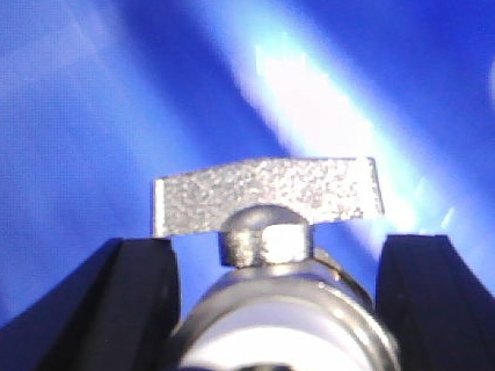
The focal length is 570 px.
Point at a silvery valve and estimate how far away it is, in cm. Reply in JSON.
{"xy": [262, 204], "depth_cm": 11.5}
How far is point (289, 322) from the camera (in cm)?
8.8
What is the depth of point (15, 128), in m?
0.343
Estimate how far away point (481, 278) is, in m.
0.291
